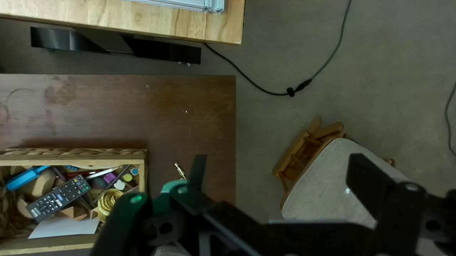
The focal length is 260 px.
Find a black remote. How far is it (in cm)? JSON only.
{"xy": [58, 197], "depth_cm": 62.2}
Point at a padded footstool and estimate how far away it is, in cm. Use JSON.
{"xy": [320, 181], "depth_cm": 102.9}
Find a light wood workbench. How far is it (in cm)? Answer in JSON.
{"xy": [160, 21], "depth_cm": 45.0}
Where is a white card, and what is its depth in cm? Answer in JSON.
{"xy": [66, 227], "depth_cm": 61.4}
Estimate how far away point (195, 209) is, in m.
0.098
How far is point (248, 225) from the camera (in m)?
0.086
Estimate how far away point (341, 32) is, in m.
1.357
